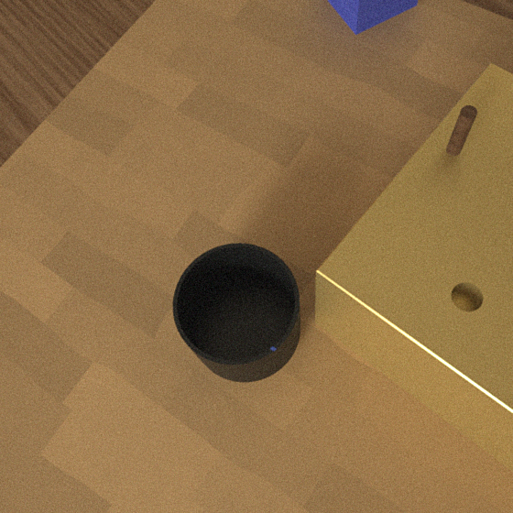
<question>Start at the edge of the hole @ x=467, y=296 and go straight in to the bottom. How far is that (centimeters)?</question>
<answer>1 cm.</answer>
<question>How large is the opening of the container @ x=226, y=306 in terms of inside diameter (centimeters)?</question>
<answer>5 cm.</answer>
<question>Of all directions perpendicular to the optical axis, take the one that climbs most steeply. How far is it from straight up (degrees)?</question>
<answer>66°.</answer>
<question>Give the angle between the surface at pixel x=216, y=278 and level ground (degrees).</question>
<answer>89°.</answer>
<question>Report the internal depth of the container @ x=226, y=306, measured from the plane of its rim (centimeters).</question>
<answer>4 cm.</answer>
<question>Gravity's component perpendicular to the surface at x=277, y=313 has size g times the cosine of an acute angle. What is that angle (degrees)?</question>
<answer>0°.</answer>
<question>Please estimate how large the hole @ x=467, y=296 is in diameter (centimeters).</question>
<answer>1 cm.</answer>
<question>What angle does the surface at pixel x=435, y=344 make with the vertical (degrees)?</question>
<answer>90°.</answer>
